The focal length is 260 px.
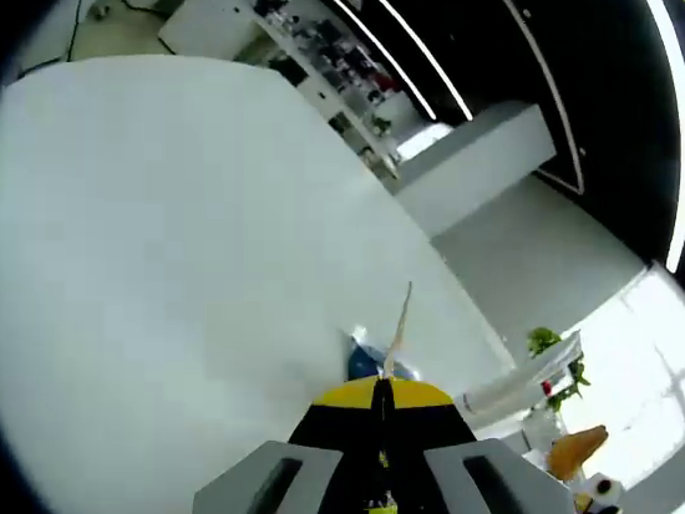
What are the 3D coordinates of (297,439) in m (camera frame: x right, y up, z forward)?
(-0.015, -0.052, 0.062)

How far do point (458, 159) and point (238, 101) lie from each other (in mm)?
2600

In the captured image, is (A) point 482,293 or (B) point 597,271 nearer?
(B) point 597,271

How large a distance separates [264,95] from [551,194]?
3.822 meters

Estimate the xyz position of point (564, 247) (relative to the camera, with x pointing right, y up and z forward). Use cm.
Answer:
(248.9, 11.8, 220.9)

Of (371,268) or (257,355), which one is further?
(371,268)

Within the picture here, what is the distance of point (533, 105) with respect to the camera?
194.8cm

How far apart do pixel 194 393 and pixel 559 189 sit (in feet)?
13.329

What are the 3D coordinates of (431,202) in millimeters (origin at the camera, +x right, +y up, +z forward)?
(944, 591, 2680)

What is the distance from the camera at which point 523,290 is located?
2.346 m

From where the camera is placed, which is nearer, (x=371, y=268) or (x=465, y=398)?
(x=465, y=398)

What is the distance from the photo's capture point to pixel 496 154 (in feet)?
7.635

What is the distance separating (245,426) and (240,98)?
39.3cm

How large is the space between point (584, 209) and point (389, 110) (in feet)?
12.299

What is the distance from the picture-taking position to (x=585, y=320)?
1.627 meters

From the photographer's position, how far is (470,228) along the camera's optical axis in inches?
137.00

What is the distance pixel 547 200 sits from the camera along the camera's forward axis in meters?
2.729

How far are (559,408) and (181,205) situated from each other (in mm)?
1277

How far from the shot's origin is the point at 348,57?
381.0cm

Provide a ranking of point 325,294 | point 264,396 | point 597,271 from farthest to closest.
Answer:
point 597,271
point 325,294
point 264,396

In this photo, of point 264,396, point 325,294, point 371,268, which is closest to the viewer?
point 264,396

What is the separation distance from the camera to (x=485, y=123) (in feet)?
7.757

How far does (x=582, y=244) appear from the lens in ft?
6.700
